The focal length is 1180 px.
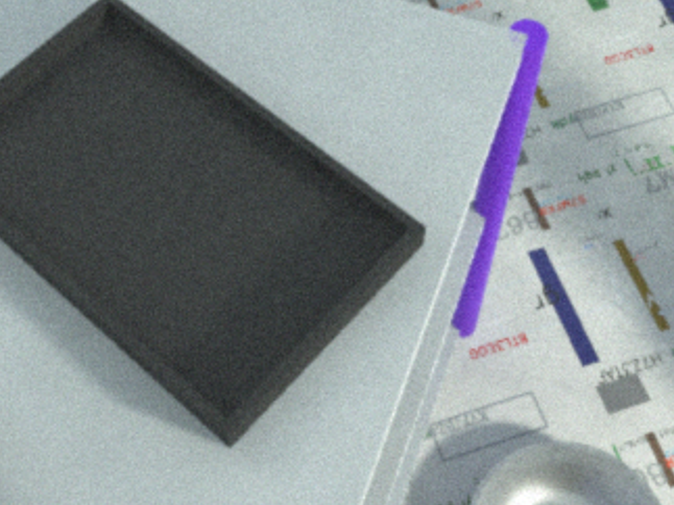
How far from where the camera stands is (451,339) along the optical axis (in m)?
0.768

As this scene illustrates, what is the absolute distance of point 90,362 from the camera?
438 mm

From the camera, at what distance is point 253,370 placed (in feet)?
1.424

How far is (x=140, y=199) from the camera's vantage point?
0.467 metres

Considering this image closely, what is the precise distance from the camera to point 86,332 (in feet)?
1.456

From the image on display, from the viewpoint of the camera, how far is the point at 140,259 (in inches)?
17.89
